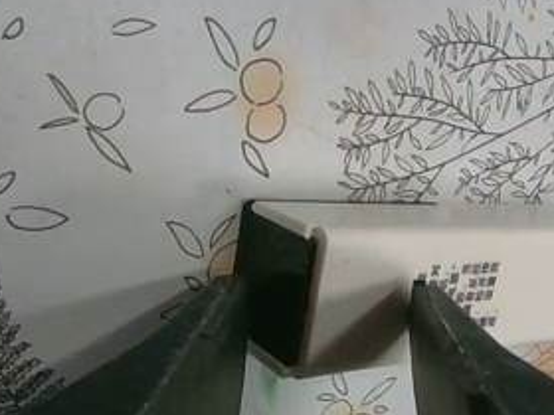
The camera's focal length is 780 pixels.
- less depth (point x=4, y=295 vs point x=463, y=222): Point x=4, y=295
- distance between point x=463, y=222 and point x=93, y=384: 9.2 cm
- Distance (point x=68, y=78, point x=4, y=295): 3.7 cm
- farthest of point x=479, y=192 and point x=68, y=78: Point x=479, y=192
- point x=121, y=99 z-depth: 13.4 cm
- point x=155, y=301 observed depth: 14.7 cm
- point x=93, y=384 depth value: 9.5 cm
